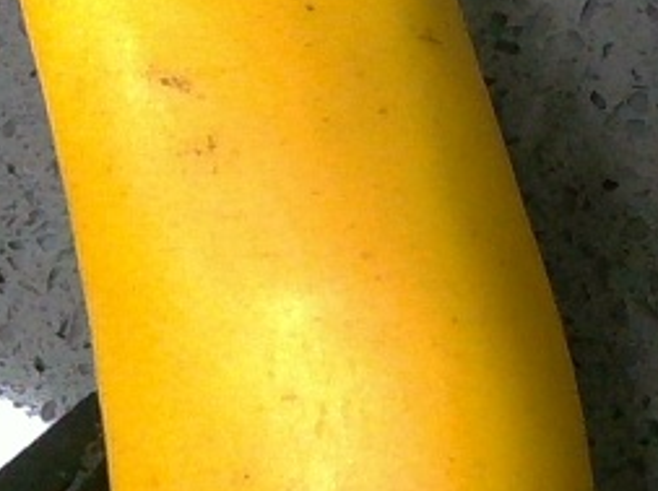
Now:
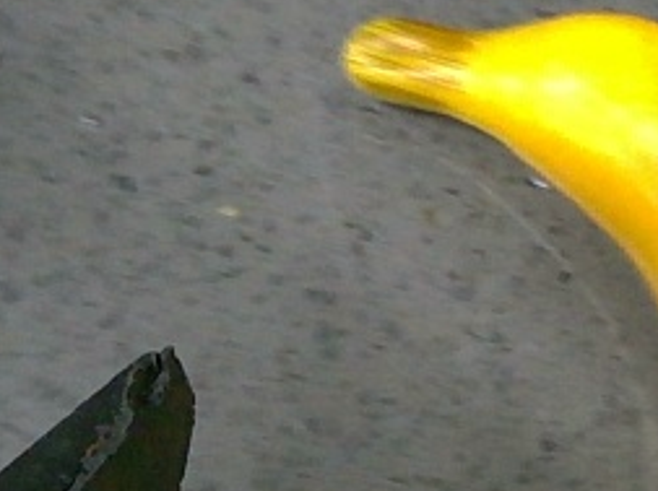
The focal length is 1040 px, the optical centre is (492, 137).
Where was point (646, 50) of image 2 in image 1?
out of view
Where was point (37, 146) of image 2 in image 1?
out of view
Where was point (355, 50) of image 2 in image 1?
out of view
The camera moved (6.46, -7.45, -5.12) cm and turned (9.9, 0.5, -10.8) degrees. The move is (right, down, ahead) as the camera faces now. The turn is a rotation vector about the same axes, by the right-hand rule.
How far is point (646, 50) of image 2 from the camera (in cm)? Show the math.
Same point in image 1: out of view, so can't triangulate
Depth by eye ≈ 18.0 cm
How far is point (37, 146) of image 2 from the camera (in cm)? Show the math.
Same point in image 1: out of view, so can't triangulate
Depth by eye ≈ 19.5 cm
